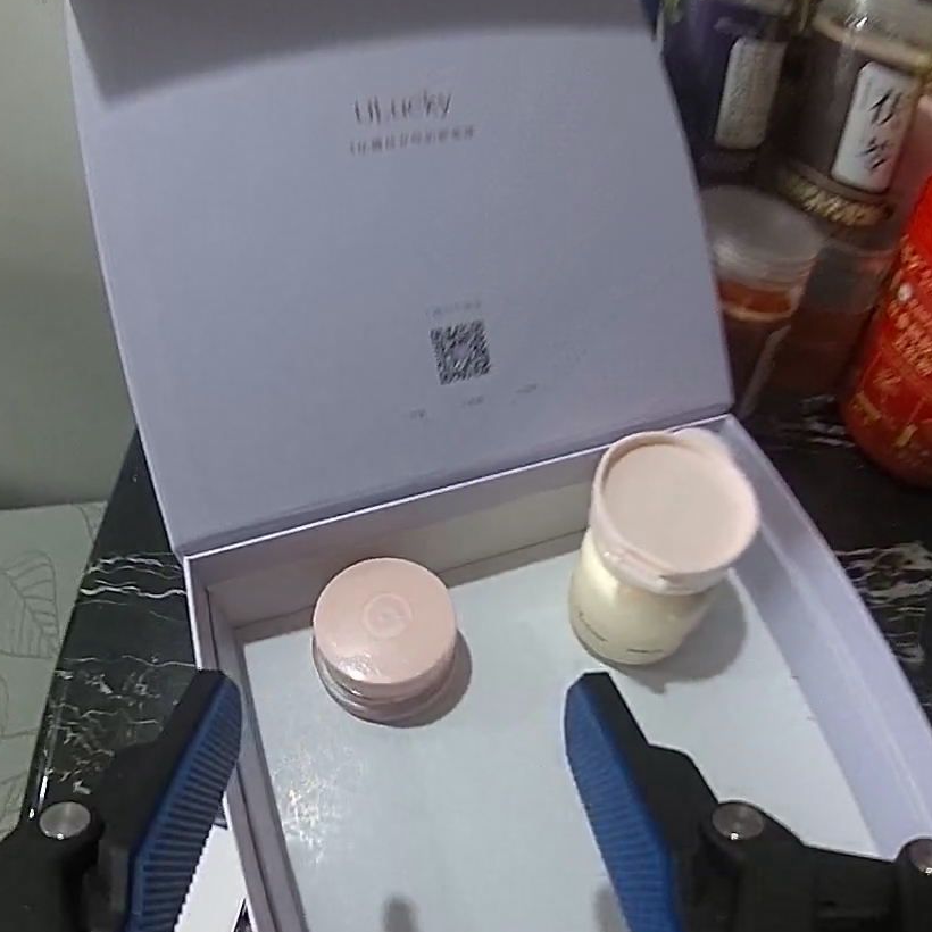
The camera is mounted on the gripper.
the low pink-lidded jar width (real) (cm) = 5.1
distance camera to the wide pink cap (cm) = 21.1
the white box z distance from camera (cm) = 21.1
